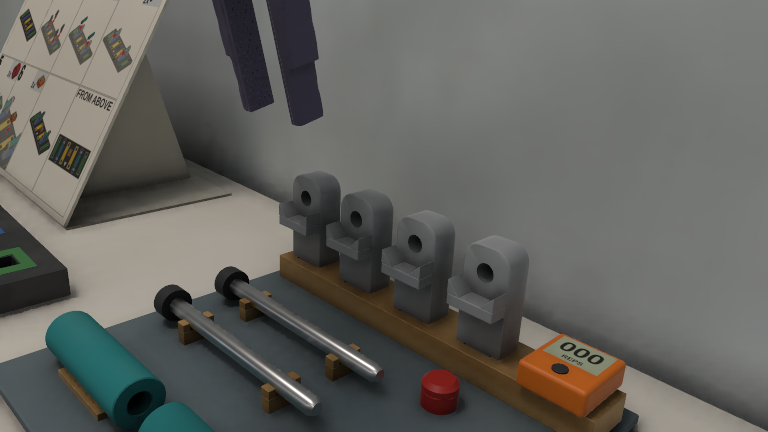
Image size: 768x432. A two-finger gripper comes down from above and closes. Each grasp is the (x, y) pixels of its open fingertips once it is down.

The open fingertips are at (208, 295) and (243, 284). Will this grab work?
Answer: No

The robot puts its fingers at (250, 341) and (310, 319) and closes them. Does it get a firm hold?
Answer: Yes

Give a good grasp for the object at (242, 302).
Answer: [[250, 343], [313, 320]]

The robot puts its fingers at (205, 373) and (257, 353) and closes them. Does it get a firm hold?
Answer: Yes

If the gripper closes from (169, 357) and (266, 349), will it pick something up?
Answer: Yes

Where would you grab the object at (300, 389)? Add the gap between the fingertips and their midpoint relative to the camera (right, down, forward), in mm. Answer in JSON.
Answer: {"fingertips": [[192, 380], [274, 351]], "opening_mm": 59, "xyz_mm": [-97, 98, 423]}

